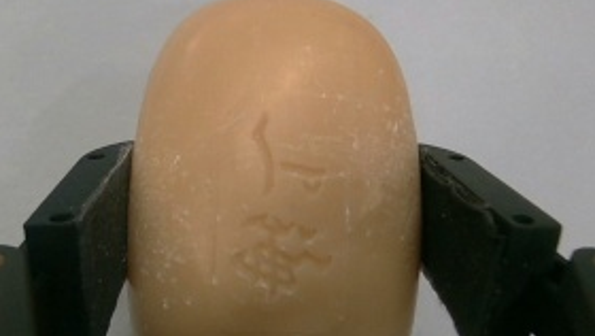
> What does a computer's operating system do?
It manages the computer's hardware and lets other programs run.
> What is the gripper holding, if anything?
a smooth, rounded orange bar
> Which is at a greater distance from the camera, the surface at [66, 124] or the surface at [281, 98]?
the surface at [66, 124]
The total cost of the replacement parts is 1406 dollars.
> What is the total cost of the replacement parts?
1406 dollars
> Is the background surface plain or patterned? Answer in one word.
Plain
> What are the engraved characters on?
the rounded orange bar
